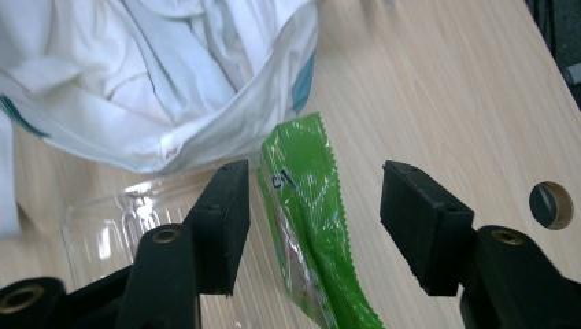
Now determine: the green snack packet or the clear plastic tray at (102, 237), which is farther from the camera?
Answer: clear plastic tray
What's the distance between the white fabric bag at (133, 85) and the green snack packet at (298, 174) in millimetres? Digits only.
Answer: 209
